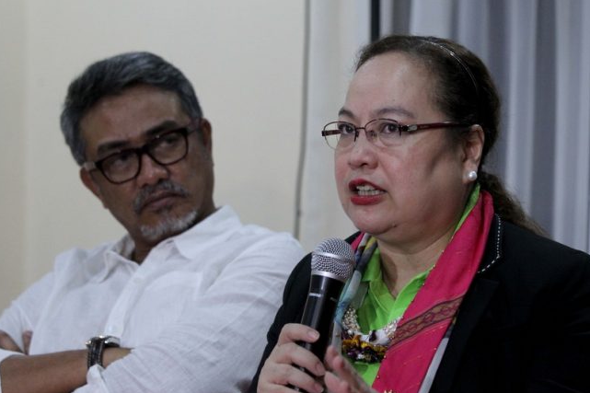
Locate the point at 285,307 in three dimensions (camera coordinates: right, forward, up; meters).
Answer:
(-0.02, 4.06, -0.27)

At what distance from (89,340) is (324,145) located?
66.6 inches

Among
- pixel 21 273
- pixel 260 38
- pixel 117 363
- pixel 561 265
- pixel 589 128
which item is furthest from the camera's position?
pixel 21 273

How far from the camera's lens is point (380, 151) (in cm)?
358

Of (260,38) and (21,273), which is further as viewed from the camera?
(21,273)

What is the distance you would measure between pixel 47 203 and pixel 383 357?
4.61 m

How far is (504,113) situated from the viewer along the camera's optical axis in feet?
18.5

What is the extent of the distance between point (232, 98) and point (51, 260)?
1573mm

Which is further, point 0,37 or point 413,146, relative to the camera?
point 0,37

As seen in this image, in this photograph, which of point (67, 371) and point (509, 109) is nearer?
point (67, 371)

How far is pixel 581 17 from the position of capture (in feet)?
18.2

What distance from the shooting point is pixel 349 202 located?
3654mm

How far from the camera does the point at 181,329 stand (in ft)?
15.2

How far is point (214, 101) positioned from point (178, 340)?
252cm

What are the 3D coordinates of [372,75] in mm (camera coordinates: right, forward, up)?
(169, 3711, 263)

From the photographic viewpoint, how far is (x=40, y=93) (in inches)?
315

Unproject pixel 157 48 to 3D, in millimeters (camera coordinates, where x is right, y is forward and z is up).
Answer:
(-588, 7286, 635)

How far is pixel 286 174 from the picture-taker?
6574mm

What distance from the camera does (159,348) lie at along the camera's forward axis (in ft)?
14.9

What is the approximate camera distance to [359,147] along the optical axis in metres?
3.61

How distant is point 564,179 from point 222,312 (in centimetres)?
145

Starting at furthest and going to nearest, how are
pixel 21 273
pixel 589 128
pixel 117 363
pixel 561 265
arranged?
pixel 21 273
pixel 589 128
pixel 117 363
pixel 561 265

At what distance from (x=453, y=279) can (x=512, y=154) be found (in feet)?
7.64
